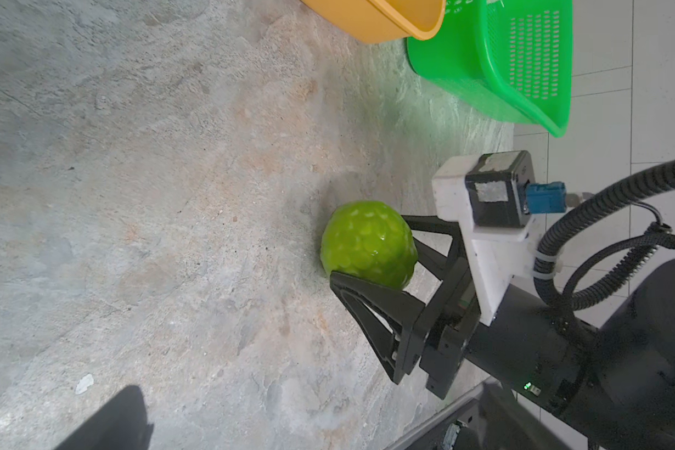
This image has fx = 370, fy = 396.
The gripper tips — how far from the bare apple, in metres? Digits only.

0.176

